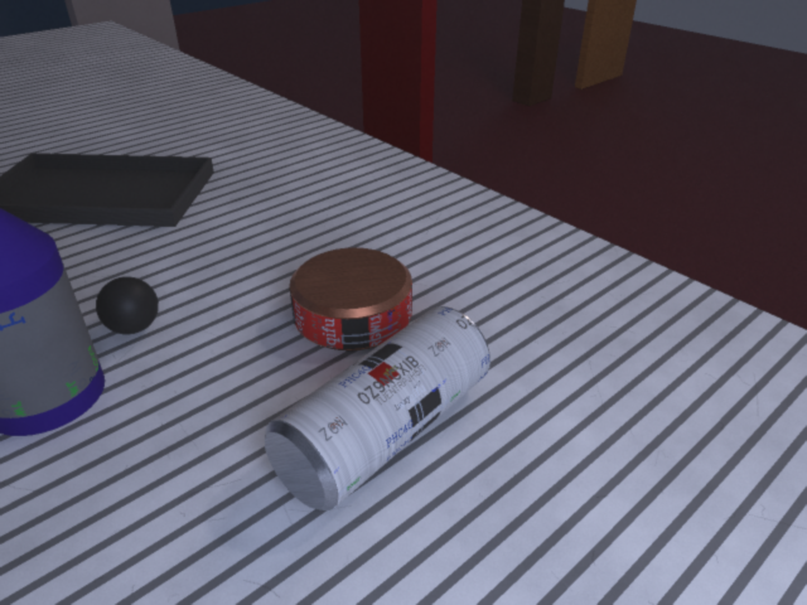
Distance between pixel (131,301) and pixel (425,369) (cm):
21.0
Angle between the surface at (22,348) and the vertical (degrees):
0
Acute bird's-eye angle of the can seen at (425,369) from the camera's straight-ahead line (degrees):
41
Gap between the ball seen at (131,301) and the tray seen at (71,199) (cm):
12.7
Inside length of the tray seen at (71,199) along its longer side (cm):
18.5
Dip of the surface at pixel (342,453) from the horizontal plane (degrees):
52
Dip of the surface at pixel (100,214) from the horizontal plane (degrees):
88
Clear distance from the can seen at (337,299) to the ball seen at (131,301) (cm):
9.2
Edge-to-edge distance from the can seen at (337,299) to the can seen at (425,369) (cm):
2.5
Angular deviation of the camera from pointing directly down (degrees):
54
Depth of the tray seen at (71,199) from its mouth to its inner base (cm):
1.5
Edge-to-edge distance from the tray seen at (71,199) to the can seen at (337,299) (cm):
17.0
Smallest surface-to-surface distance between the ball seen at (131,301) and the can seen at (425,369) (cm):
15.3
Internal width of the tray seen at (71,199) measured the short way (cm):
11.1
